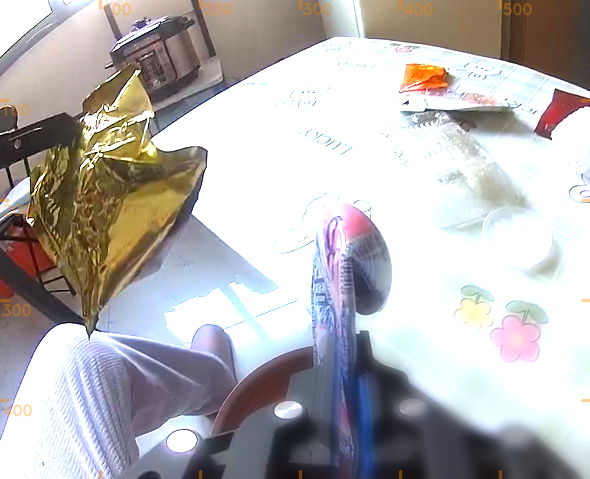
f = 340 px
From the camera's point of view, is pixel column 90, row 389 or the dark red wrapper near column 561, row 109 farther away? the dark red wrapper near column 561, row 109
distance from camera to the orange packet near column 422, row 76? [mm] 474mm
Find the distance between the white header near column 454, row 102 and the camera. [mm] 394mm
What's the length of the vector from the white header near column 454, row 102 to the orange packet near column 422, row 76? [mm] 112mm
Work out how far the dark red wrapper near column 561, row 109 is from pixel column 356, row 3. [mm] 608mm
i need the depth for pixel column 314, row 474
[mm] 59mm
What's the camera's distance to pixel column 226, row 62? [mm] 1278mm
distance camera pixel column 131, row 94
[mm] 164mm
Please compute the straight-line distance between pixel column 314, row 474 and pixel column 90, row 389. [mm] 337mm
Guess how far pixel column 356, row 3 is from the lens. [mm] 708mm
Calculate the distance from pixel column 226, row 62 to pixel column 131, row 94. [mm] 1316mm
